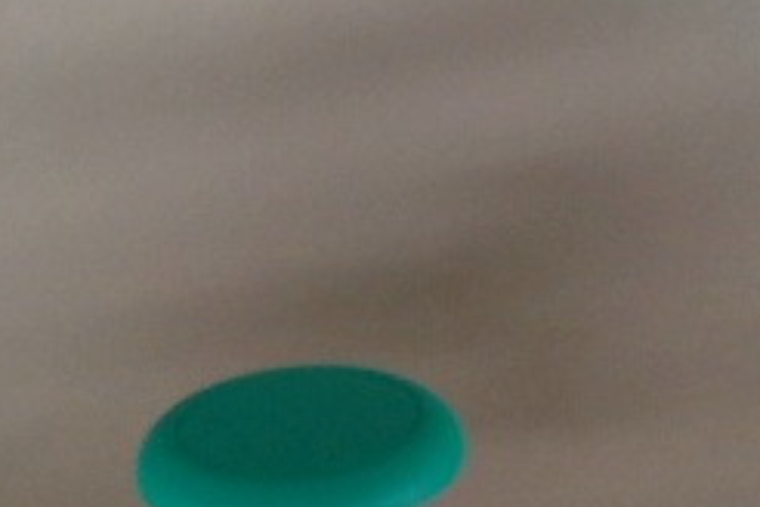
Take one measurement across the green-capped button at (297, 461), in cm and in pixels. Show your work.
True size ~ 3.8 cm
Edges: (139, 489), (461, 432)
Apparent size = sqrt((461 - 139)**2 + (489 - 432)**2) = 327 px
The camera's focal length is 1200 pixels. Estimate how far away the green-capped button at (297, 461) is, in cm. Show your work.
Distance = focal length * true size / apparent size = 1200 * 3.8 / 327 = 13.9 cm
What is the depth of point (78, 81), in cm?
38.0
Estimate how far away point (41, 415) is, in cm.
41.8
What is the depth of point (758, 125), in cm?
36.2
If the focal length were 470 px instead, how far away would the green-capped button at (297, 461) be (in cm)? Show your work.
Distance = focal length * true size / apparent size = 470 * 3.8 / 327 = 5.5 cm
